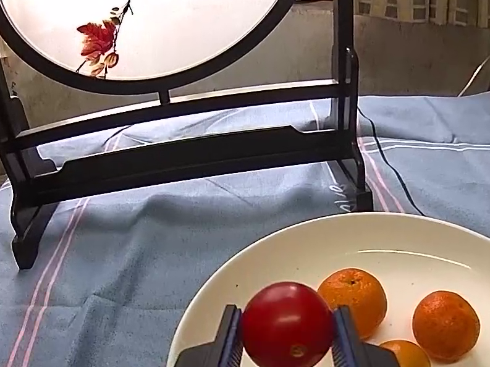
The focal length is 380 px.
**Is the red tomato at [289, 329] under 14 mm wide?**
No.

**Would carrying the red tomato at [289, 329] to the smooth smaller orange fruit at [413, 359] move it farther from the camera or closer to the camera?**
Farther.

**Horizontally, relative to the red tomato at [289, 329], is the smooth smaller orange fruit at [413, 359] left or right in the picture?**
Right.

